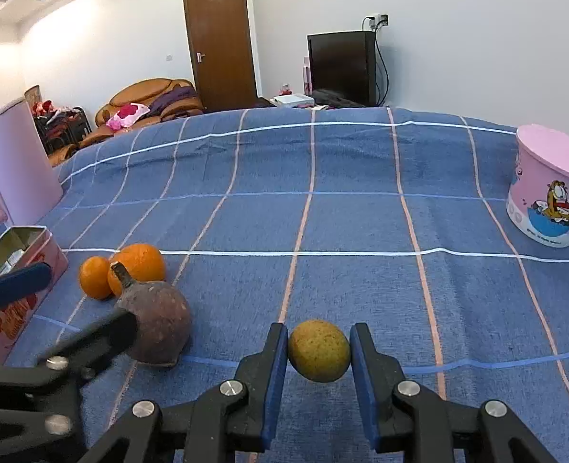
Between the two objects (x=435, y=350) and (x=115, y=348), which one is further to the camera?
(x=435, y=350)

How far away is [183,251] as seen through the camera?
0.786 feet

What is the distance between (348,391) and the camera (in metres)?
0.126

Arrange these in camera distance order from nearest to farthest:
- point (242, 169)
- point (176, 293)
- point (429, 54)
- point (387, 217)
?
point (176, 293) < point (387, 217) < point (242, 169) < point (429, 54)

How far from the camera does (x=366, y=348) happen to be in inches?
3.68

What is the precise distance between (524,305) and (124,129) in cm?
343.3

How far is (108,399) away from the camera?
0.135 meters

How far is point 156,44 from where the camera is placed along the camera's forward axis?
319.0cm

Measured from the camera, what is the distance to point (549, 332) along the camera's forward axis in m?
0.123

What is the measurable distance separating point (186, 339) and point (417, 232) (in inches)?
7.30

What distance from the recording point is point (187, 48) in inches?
133.77

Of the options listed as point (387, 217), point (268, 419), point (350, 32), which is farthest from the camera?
point (350, 32)

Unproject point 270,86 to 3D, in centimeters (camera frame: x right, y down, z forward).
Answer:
(-21.8, -192.2, 356.9)

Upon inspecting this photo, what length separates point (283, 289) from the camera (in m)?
0.190

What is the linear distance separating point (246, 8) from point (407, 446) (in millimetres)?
4698

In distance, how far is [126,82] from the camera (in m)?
3.302

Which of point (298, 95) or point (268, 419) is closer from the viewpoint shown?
point (268, 419)

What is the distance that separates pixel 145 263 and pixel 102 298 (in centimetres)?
6.1

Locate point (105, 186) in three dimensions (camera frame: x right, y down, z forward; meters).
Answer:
(-0.272, -0.073, 0.383)

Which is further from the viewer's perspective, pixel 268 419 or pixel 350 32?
pixel 350 32

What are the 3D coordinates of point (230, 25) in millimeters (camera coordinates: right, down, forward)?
(-857, -2959, 3426)

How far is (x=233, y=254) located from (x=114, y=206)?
220 mm

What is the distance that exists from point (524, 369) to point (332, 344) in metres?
0.121
